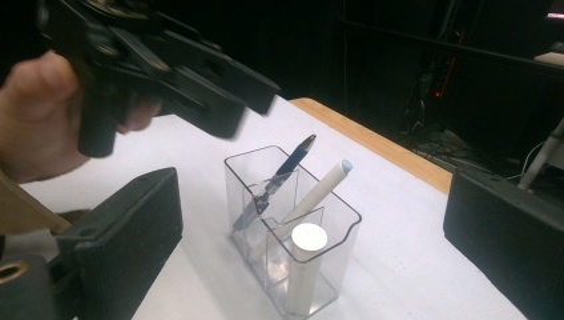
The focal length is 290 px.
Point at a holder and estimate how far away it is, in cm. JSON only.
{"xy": [261, 236], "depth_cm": 23.9}
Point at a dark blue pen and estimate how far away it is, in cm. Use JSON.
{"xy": [298, 155], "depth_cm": 26.7}
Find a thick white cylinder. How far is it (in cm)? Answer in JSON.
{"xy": [307, 234], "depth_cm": 21.6}
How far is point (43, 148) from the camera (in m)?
0.22
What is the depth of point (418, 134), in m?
1.98
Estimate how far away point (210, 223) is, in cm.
34.2
